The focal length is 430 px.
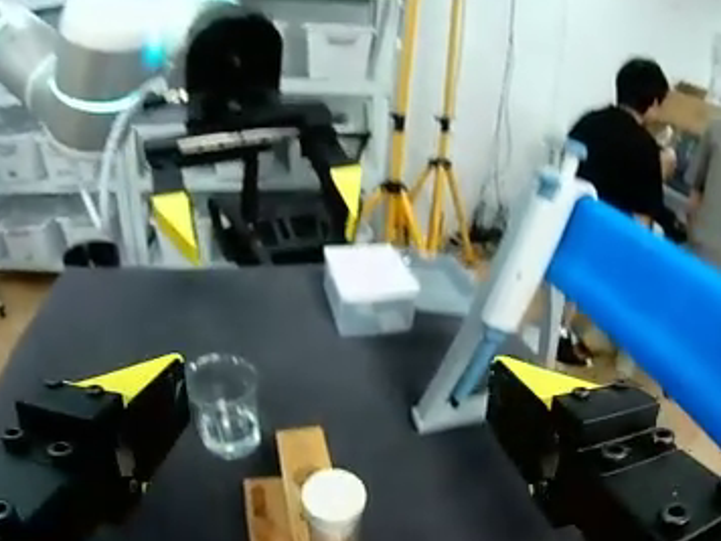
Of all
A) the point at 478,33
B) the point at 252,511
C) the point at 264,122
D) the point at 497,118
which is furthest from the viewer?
the point at 497,118

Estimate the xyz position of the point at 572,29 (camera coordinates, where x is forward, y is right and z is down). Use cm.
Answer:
(221.7, 141.6, -151.3)

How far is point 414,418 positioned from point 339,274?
21.9 centimetres

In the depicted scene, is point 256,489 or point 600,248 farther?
point 256,489

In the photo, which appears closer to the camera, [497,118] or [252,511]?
[252,511]

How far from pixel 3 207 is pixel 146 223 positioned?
36.71 inches

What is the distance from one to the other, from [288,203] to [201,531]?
1.45 meters

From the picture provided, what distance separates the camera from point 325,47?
1.54 metres

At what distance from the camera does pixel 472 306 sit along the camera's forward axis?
356 mm

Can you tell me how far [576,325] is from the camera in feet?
5.72

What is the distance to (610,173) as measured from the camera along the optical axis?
127.5cm

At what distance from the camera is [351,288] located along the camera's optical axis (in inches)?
21.09

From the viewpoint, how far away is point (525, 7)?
2090 millimetres

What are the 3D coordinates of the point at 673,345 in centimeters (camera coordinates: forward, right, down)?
(18.9, 17.3, 4.8)

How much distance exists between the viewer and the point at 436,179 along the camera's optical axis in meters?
2.02

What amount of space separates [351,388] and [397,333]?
123mm

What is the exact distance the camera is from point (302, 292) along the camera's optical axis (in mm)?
634

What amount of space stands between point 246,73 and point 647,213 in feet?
4.92

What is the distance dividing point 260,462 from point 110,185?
1694 millimetres

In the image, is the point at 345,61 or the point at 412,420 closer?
the point at 412,420

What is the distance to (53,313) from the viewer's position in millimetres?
504

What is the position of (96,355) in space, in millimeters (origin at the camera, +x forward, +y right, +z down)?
(453, -324, 116)

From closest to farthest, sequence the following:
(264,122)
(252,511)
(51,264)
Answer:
(264,122) → (252,511) → (51,264)
